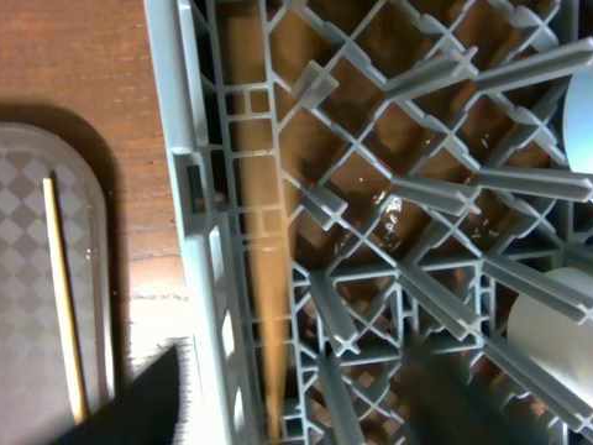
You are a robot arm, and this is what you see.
camera range to pixel (68,80):
22 cm
pixel (477,179) depth estimate:
24 cm
pixel (279,240) distance from lens:
23 cm
depth to pixel (63,331):
24 cm
est. distance pixel (477,179) to pixel (549,339):
10 cm
depth reading for pixel (549,339):
22 cm
distance camera to pixel (145,258):
24 cm
pixel (279,240)–pixel (389,208) distance:
7 cm
